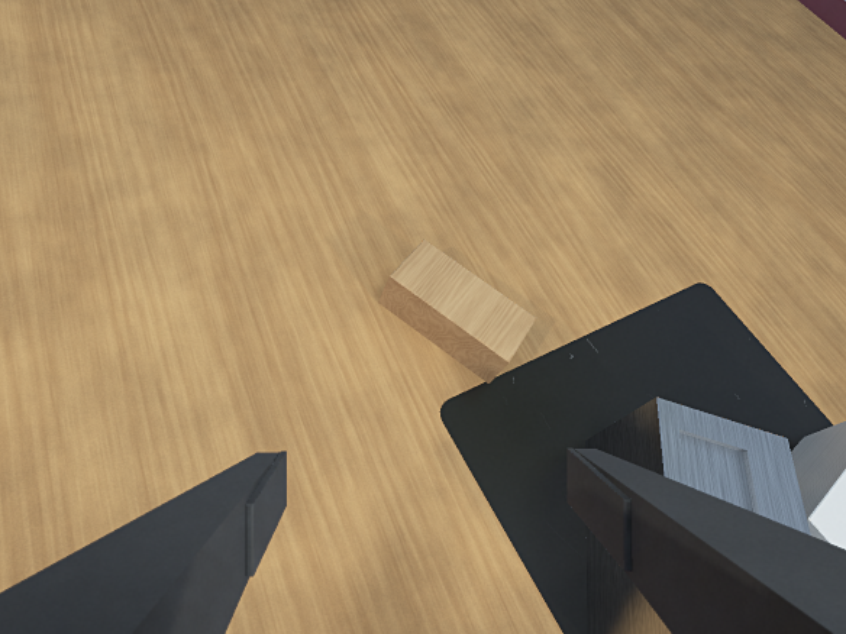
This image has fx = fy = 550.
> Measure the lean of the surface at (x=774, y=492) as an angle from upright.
around 90°
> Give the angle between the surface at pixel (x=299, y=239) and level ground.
around 0°
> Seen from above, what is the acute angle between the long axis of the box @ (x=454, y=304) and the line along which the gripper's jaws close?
around 35°
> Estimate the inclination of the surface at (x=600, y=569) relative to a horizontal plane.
around 90°
